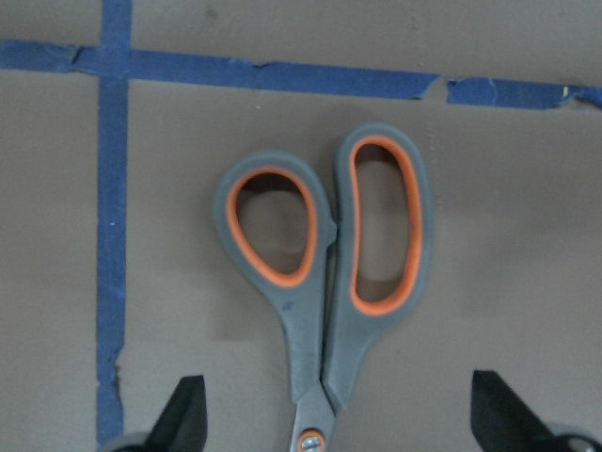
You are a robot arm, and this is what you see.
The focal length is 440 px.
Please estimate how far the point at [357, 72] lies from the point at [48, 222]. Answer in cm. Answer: 12.3cm
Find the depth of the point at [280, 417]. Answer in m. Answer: 0.172m
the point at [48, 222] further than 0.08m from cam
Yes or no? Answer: yes
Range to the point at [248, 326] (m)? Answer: 0.166m
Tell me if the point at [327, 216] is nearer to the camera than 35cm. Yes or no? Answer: yes
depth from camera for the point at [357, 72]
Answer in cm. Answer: 15.8cm
